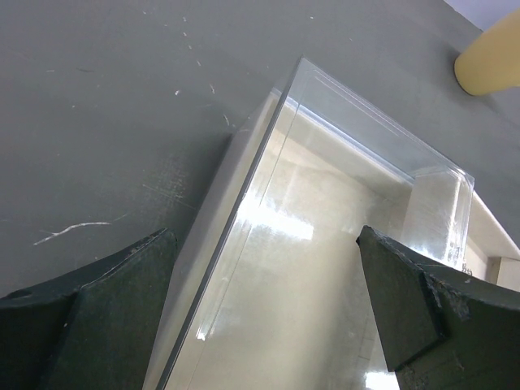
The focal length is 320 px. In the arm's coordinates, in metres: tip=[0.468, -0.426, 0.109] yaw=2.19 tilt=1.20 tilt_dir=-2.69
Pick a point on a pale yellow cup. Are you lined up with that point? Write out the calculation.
Pale yellow cup: at (488, 67)
Going straight down, the gripper lands at: (219, 255)
Offset right in the image ≈ 0.308 m
Offset up in the image ≈ 0.231 m
Image right, in the arm's axes = (cos(yaw), sin(yaw)) = (cos(2.19), sin(2.19)) = (-0.580, 0.814)
Image up, in the arm's axes = (-sin(yaw), cos(yaw)) = (-0.814, -0.580)
Move = offset right × image right + offset up × image up = 0.308 × (-0.580, 0.814) + 0.231 × (-0.814, -0.580) = (-0.367, 0.117) m
New position = tip + move = (0.468, -0.426) + (-0.367, 0.117) = (0.101, -0.309) m
Distance to move = √((-0.367)² + 0.117²) = 0.385 m
Lined up (within 0.02 m)? 0.385 ≥ 0.02, so no
